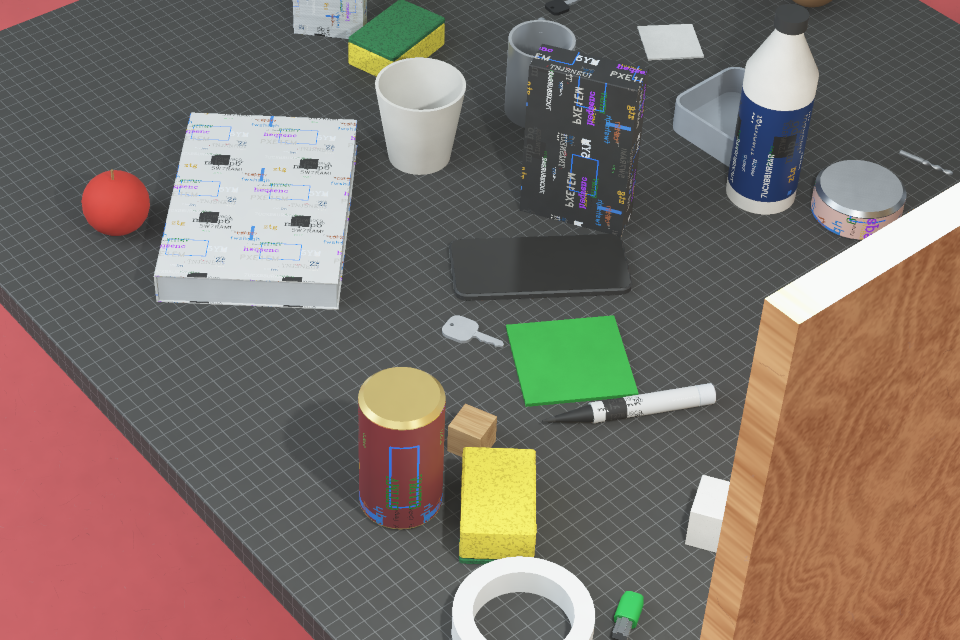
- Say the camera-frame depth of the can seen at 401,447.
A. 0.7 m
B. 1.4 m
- B.
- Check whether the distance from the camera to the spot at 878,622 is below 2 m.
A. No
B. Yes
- B.
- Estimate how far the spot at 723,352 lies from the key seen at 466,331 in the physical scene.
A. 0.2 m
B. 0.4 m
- A.
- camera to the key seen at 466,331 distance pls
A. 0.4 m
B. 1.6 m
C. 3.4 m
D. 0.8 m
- B.
